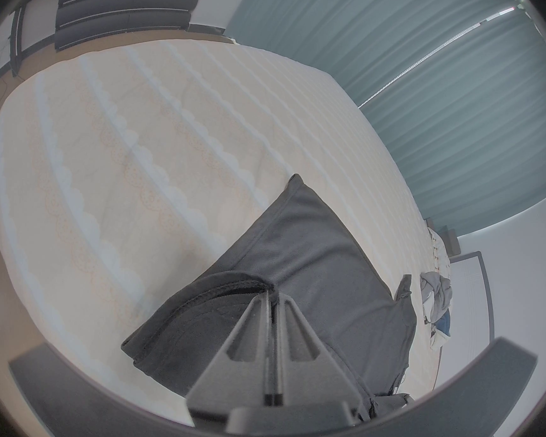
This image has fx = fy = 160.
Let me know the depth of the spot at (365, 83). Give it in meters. About 0.98 meters
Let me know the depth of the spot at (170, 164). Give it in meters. About 0.14 meters
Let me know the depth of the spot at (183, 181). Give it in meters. About 0.15 meters
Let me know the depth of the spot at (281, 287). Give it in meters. About 0.17 meters
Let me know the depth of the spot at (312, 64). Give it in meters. About 1.10 meters
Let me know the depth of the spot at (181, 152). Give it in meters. About 0.15 meters
